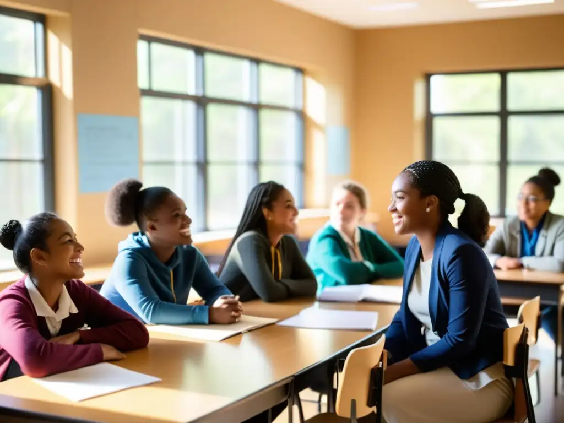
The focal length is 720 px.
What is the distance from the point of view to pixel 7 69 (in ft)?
15.2

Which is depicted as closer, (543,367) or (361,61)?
(543,367)

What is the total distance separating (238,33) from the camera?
21.5ft

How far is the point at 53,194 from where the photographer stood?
4.99 metres

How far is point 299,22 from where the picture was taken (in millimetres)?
7434

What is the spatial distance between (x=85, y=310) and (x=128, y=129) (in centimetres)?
297

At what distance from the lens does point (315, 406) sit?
4285 millimetres

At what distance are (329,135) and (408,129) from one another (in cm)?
93

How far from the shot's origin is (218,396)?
1985mm

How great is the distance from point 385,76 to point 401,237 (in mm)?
1878

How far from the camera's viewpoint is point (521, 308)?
2961 millimetres

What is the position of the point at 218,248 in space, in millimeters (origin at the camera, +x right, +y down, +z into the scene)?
(-537, 316, 6168)

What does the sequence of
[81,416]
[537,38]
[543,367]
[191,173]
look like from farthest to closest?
[537,38] → [191,173] → [543,367] → [81,416]

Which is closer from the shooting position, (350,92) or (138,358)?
(138,358)

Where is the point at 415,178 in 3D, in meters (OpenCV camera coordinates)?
(0.48, -0.12, 2.63)

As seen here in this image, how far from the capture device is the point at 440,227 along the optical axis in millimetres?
2660

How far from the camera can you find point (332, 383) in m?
2.97

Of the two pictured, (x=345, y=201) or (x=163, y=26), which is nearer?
(x=345, y=201)

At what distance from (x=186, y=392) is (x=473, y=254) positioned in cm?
110

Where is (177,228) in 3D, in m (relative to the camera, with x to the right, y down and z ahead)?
(-0.43, 0.07, 2.99)

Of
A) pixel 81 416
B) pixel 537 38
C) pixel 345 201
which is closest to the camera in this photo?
pixel 81 416

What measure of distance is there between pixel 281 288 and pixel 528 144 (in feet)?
18.1

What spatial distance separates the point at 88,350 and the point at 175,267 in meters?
0.86
